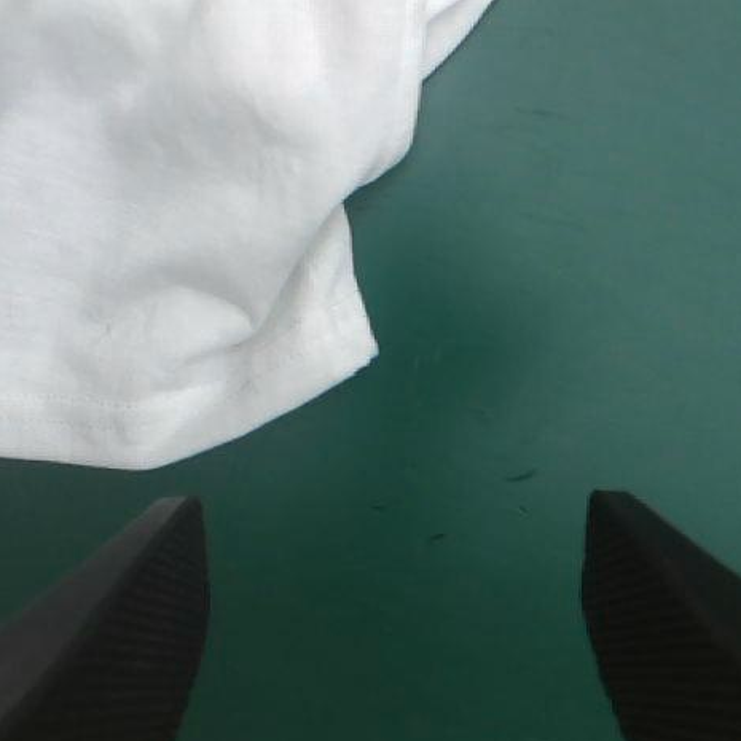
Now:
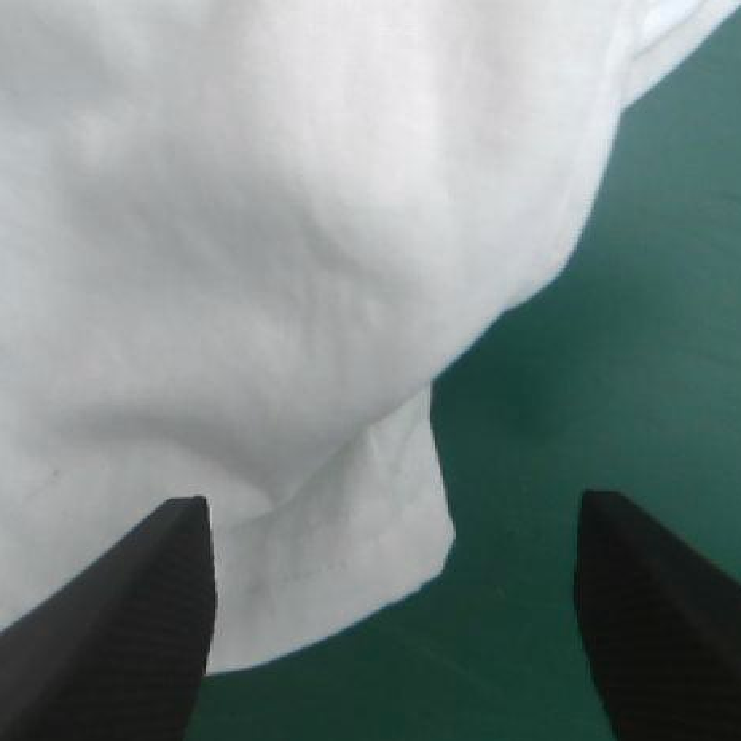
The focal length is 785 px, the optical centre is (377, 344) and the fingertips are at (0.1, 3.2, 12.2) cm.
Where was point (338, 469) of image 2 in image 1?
[292, 293]
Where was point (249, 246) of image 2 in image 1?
[222, 139]
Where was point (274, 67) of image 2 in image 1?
[228, 29]
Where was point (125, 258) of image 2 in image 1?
[148, 171]
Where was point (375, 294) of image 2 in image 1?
[296, 153]
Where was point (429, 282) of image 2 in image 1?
[325, 141]
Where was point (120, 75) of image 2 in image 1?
[141, 56]
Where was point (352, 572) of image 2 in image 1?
[307, 360]
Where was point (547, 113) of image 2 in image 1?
[377, 36]
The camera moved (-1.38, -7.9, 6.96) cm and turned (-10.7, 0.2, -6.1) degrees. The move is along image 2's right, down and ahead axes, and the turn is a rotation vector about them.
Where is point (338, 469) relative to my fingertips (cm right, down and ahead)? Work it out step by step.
In image 1: (292, 293)
Lens distortion: small
With the camera's turn undone = (292, 293) rotated by (10.7, -0.2, 6.1) degrees = (301, 133)
Parallax in y = 133 − 469 = -336 px
Pixels from centre = 133 − 344 = -211 px
Depth = (focal length × move down − pixels from centre × move ahead) / parallax = (785 × (-7.9) − (-211) × 6.96) / (-336) = (-6201.5 − (-1468.56)) / (-336) = -4732.94 / (-336) = 14.1 cm
Right of the camera = (x − centre x) × depth / focal length = (338 − 377) × 14.1 / 785 = -0.7 cm
Down from the camera = (y − centre y) × depth / focal length = (469 − 344) × 14.1 / 785 = 2.2 cm
From the fingertips = (right, down, depth) − fingertips = (-0.7, 2.2, 14.1) − (0.1, 3.2, 12.2) = (-0.8, -1.0, 1.9) cm
Between the fingers? no
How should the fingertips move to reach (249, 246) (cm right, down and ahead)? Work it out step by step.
In image 1: (222, 139)
Lens distortion: small
With the camera's turn undone = (222, 139) rotated by (10.7, -0.2, 6.1) degrees = (240, -45)
Parallax in y = -45 − 246 = -291 px
Pixels from centre = -45 − 344 = -389 px
Depth = (focal length × move down − pixels from centre × move ahead) / parallax = (785 × (-7.9) − (-389) × 6.96) / (-291) = (-6201.5 − (-2707.44)) / (-291) = -3494.06 / (-291) = 12.0 cm
Right of the camera = (x − centre x) × depth / focal length = (249 − 377) × 12.0 / 785 = -2.0 cm
Down from the camera = (y − centre y) × depth / focal length = (246 − 344) × 12.0 / 785 = -1.5 cm
From the fingertips = (right, down, depth) − fingertips = (-2.0, -1.5, 12.0) − (0.1, 3.2, 12.2) = (-2.1, -4.7, -0.2) cm
Between the fingers? no
